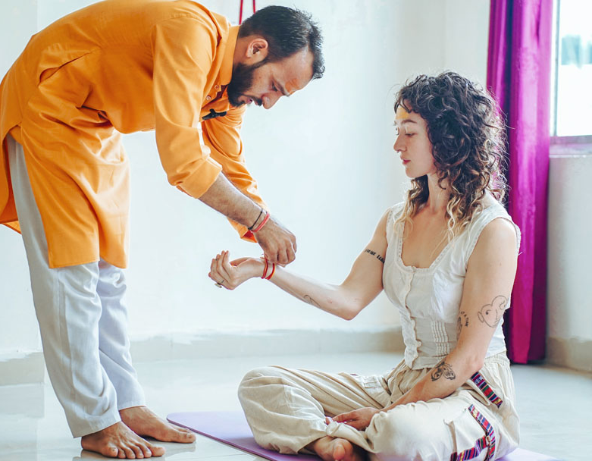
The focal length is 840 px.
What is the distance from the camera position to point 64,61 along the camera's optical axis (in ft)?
7.32

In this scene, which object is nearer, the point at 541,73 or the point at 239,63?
the point at 239,63

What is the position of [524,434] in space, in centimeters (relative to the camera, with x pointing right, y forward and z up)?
(74, 269, -66)

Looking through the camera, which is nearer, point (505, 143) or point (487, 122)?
point (487, 122)

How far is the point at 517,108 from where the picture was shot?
13.5ft

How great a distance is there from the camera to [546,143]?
4.16 metres

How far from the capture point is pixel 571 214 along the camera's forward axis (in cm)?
407

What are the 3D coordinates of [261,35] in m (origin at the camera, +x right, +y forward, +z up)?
(-0.09, 2.21, 0.52)

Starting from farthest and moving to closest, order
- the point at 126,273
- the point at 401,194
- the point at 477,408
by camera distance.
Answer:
the point at 401,194, the point at 126,273, the point at 477,408

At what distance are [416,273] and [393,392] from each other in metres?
0.35

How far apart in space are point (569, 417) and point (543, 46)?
1966 millimetres

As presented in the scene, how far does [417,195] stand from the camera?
2467mm

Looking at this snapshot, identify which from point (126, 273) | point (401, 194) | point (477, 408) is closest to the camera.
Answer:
point (477, 408)

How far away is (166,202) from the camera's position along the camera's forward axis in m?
4.07

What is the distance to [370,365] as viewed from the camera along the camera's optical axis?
4009 millimetres

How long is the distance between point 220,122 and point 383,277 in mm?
688

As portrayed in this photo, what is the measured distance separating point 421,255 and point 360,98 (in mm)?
2386

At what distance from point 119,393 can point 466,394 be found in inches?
40.2

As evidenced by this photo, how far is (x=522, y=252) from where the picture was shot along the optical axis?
4.04 meters

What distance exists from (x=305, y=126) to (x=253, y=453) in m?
2.41

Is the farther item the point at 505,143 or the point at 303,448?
the point at 505,143

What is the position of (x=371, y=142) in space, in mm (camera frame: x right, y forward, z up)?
(418, 4630, 483)

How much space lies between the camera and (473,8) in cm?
459
